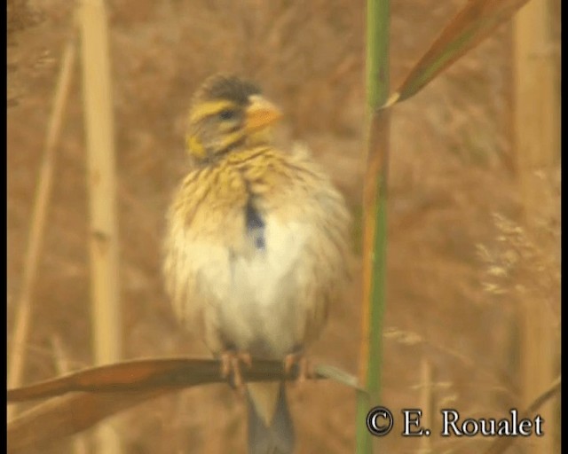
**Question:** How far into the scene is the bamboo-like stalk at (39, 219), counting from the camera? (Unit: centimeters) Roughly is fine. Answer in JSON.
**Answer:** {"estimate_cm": 62}

